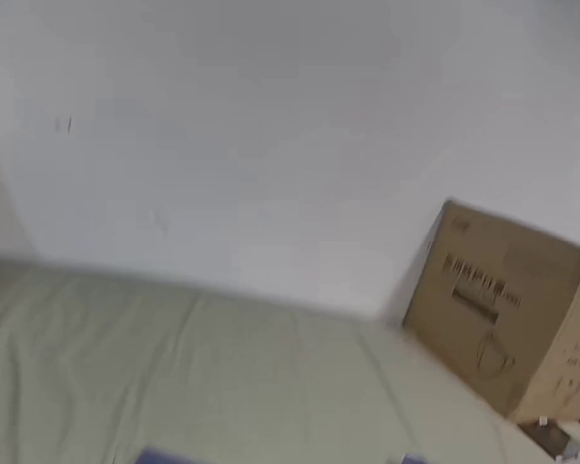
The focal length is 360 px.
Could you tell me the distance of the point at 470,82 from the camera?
1231mm

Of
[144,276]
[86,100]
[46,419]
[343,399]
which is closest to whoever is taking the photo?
[46,419]

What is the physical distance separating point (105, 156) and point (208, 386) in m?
0.70

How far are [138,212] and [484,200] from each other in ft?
4.12

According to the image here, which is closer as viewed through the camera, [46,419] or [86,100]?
[46,419]

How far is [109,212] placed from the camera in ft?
3.14

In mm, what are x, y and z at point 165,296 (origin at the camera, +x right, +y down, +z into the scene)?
(-379, 188, 1046)

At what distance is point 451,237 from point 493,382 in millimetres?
527

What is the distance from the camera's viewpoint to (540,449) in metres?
0.69

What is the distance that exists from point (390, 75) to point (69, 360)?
1220 millimetres

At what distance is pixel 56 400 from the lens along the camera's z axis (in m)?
0.44

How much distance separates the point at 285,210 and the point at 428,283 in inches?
23.14

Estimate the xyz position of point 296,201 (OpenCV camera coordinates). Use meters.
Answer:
(0.021, -0.094, 1.125)

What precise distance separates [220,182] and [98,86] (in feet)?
1.49

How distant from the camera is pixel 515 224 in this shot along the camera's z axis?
3.180 feet

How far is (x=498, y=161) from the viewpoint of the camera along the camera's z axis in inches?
52.12

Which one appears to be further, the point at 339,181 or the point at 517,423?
the point at 339,181

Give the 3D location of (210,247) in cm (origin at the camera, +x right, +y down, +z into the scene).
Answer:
(-23.7, 4.3, 106.7)

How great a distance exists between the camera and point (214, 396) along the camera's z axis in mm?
597

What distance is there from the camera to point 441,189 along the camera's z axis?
49.96 inches

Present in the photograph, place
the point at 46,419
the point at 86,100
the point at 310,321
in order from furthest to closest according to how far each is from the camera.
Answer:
the point at 310,321 → the point at 86,100 → the point at 46,419

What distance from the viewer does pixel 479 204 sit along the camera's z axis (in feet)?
4.36

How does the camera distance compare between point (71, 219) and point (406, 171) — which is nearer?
point (71, 219)
